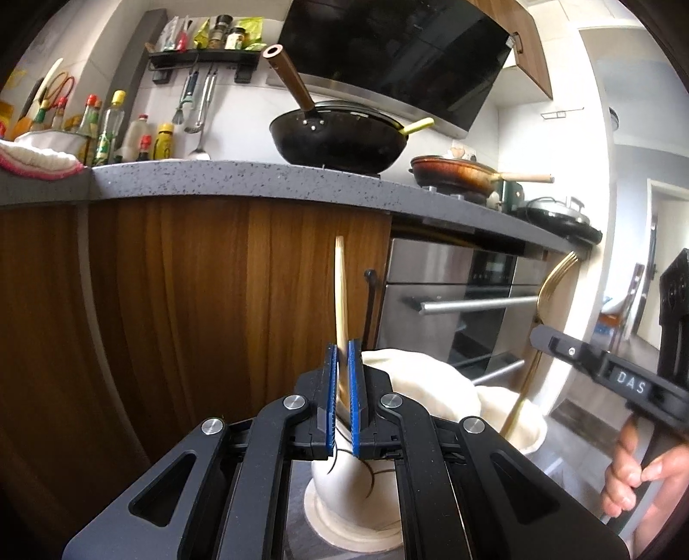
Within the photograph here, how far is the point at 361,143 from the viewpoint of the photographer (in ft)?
1.717

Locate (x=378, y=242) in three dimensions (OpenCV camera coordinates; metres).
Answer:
(0.052, -0.066, 0.409)

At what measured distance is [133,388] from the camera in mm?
312

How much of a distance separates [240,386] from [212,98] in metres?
0.864

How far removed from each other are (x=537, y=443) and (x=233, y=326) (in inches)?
14.98

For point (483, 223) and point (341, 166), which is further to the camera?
point (341, 166)

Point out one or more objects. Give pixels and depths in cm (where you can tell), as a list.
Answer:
- slim pale wooden utensil (339, 293)
- fork (550, 284)
- wooden cabinet doors (193, 301): 32.6 cm

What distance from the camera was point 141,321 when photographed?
29.9 centimetres

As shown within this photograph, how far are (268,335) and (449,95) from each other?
3.678 ft

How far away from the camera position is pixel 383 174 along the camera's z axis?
991 millimetres

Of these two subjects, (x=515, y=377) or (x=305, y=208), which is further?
(x=515, y=377)

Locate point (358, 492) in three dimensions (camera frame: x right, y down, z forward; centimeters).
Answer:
(0.7, 10.8, 10.6)

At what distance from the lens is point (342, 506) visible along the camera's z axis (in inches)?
4.47

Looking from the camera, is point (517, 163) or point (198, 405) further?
point (517, 163)

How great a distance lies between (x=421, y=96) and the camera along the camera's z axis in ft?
2.753

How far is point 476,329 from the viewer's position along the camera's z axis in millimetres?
576

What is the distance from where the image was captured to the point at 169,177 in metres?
0.246

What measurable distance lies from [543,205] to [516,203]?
300 millimetres
